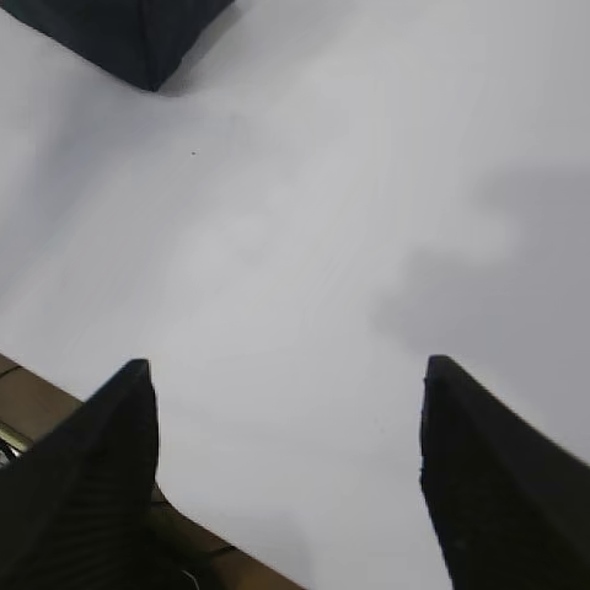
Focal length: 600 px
Query: How much left-right adjustment before the fingers are lined up with the lunch bag at (123, 30)?
A: left: 10.6 cm B: right: 10.6 cm
Result: A
Query: Camera frame question: should the TCP go up or down to point at the lunch bag at (123, 30)?
A: down B: up
Result: B
